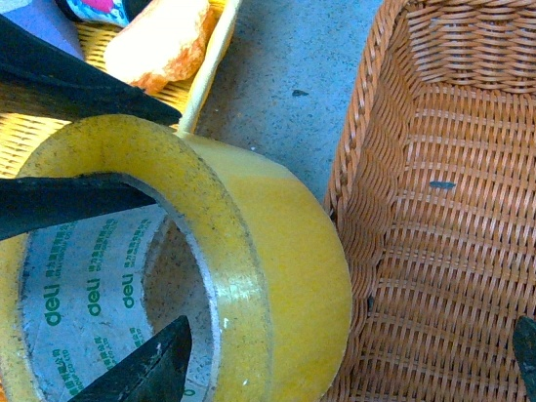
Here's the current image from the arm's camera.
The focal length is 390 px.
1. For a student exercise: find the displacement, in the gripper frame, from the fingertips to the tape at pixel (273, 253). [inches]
left by 0.7 in, up by 0.9 in, back by 0.0 in
